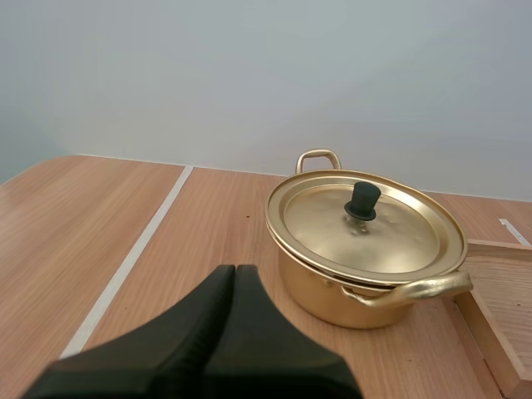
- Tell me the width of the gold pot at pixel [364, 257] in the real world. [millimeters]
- My estimate is 156 millimeters.
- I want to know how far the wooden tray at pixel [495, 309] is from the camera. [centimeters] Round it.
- Roughly 29 centimeters from the viewpoint.
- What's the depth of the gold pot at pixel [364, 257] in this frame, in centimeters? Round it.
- Close to 24 centimeters.
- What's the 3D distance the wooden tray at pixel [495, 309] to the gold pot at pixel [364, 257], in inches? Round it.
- approx 6 inches
